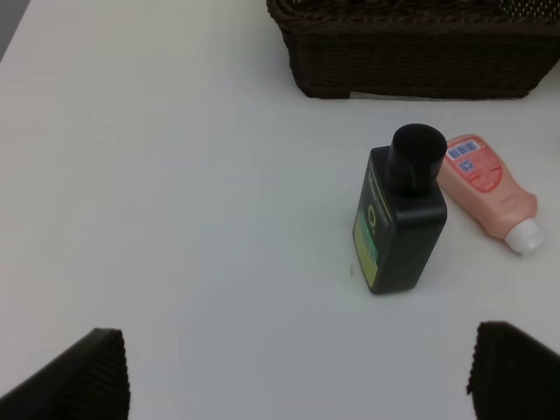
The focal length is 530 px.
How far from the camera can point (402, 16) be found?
0.446 m

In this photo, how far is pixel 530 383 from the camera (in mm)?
97

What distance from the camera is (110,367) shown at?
0.365ft

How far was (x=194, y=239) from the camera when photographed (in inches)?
16.95

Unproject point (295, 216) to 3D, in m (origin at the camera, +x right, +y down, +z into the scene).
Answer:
(0.009, 0.003, 0.447)

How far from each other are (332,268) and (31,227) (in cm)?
24.4

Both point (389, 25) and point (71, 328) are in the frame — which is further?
point (389, 25)

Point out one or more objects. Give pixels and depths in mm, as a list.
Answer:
- bottle (401, 219): 329 mm

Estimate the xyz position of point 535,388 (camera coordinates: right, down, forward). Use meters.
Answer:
(0.045, 0.031, 0.095)

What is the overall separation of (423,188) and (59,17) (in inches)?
18.95

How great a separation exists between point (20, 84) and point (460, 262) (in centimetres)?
44.9

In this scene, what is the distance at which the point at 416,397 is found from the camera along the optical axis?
1.184 feet

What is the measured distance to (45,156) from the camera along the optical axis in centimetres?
47.8

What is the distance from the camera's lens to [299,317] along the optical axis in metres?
0.393

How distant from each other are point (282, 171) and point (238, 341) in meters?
0.165

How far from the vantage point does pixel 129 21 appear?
0.601 m

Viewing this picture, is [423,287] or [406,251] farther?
[423,287]

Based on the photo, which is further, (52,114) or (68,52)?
(68,52)
